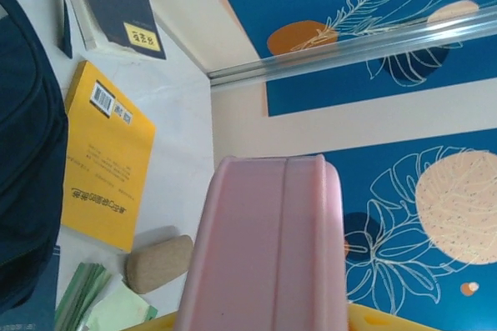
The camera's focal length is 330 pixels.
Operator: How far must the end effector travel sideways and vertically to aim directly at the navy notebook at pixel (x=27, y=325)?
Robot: 214 millimeters left / 152 millimeters down
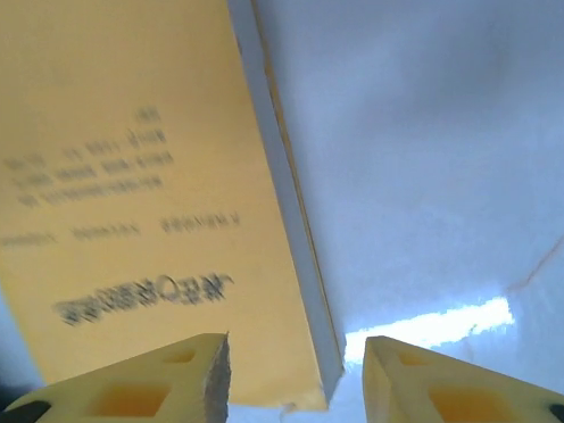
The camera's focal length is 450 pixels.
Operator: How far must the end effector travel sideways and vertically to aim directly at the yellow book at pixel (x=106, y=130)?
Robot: 63 millimeters left / 25 millimeters up
